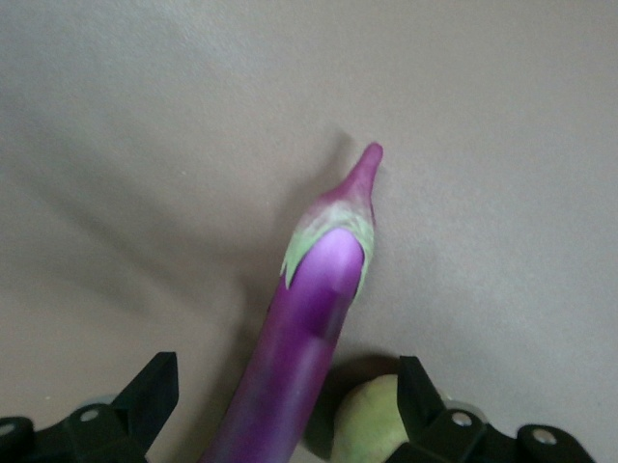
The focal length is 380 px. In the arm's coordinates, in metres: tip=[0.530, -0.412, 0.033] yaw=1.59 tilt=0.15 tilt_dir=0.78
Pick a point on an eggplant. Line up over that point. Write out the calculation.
Eggplant: pixel (300, 333)
Spot straight below the gripper: (288, 373)
Offset right in the picture ≈ 0.005 m
Offset up in the picture ≈ 0.019 m
Picture right, in the arm's axes = (cos(yaw), sin(yaw)) = (cos(1.59), sin(1.59)) = (-0.019, 1.000)
Picture up, in the arm's axes = (-sin(yaw), cos(yaw)) = (-1.000, -0.019)
Move = offset right × picture right + offset up × picture up = 0.005 × (-0.019, 1.000) + 0.019 × (-1.000, -0.019) = (-0.019, 0.005) m
Goal = tip + move = (0.530, -0.412) + (-0.019, 0.005) = (0.511, -0.407) m
Length of the move = √((-0.019)² + 0.005²) = 0.01965 m
Already lined up (within 0.02 m)? 0.01965 < 0.02, so yes
